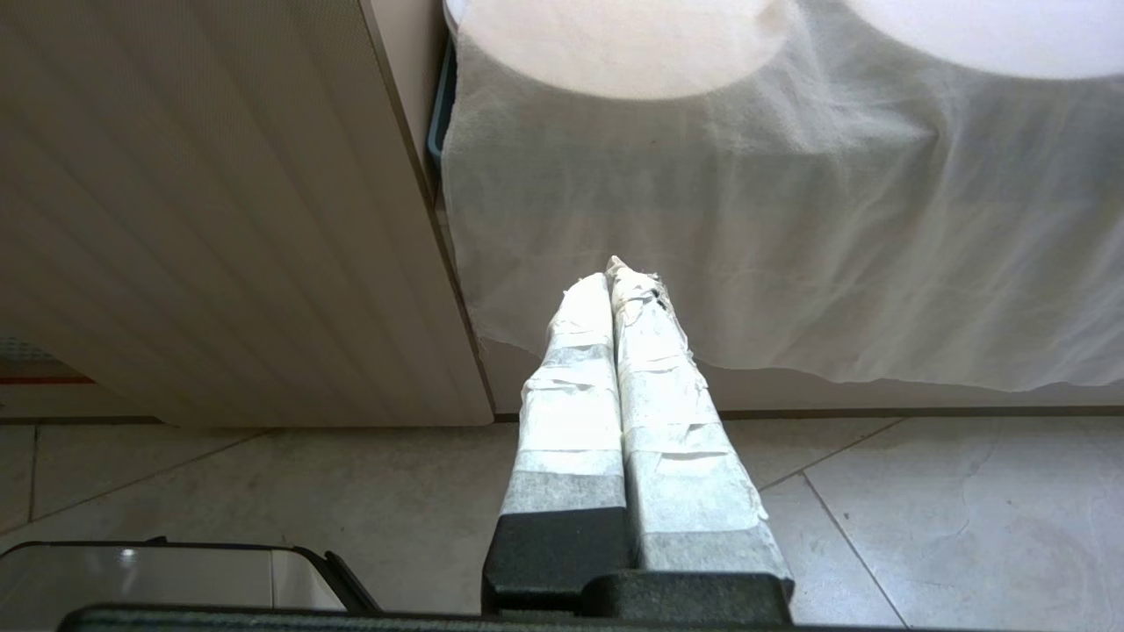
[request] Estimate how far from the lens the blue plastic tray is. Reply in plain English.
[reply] 36.5 cm from the camera.
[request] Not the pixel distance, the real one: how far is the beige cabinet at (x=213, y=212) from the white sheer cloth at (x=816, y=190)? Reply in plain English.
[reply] Approximately 39.5 cm.
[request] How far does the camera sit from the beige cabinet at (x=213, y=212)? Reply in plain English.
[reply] 36.7 cm or so.
